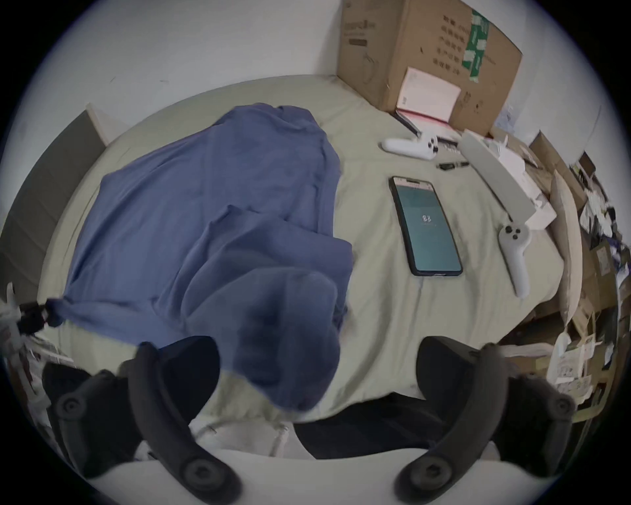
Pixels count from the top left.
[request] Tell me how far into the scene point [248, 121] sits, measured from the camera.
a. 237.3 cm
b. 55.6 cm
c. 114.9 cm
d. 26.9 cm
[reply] d.
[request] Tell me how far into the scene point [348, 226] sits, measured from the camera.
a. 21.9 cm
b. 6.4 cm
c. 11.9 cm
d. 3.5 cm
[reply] a.
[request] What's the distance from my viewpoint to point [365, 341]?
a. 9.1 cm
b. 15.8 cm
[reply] b.
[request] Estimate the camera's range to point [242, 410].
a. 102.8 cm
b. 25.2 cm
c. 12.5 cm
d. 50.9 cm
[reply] c.
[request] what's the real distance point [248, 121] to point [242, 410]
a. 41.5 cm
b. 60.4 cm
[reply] a.
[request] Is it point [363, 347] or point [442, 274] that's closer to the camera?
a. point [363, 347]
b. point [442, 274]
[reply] a.
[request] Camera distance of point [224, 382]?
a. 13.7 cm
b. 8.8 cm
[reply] a.
